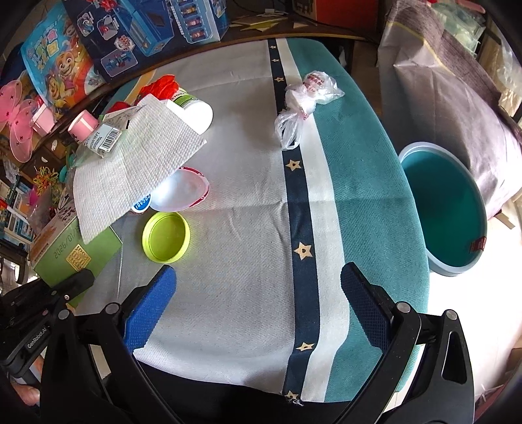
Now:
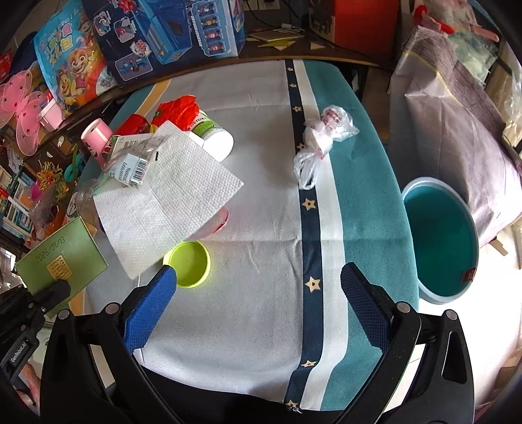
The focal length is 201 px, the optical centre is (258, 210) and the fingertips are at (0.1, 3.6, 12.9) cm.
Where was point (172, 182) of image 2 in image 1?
[141, 148]
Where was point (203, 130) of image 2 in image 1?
[181, 102]
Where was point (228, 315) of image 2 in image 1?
[209, 291]
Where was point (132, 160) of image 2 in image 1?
[105, 130]
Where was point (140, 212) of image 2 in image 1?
[106, 179]
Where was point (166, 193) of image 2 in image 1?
[134, 159]
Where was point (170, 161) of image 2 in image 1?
[144, 129]
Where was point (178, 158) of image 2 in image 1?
[151, 125]
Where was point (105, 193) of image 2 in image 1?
[84, 166]
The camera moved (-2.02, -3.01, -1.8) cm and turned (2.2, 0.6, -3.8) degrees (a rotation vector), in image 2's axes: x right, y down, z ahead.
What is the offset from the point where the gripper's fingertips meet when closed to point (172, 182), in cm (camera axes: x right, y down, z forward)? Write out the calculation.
In image 1: (141, 148)
Lens distortion: too large to triangulate
Depth by eye: about 17.1 cm
Right of the camera: about -7.8 cm
Down from the camera: about -2.6 cm
From the fingertips = (right, down, depth) - fingertips = (-7.8, -2.6, 17.1) - (0.1, 3.6, 12.9) = (-7.9, -6.2, 4.2) cm
Between the fingers? no
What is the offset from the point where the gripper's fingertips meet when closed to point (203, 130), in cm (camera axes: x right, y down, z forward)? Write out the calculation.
In image 1: (181, 102)
Lens distortion: too large to triangulate
Depth by eye: about 23.3 cm
Right of the camera: about -6.9 cm
Down from the camera: about -10.1 cm
From the fingertips = (right, down, depth) - fingertips = (-6.9, -10.1, 23.3) - (0.1, 3.6, 12.9) = (-7.0, -13.7, 10.4) cm
Between the fingers? no
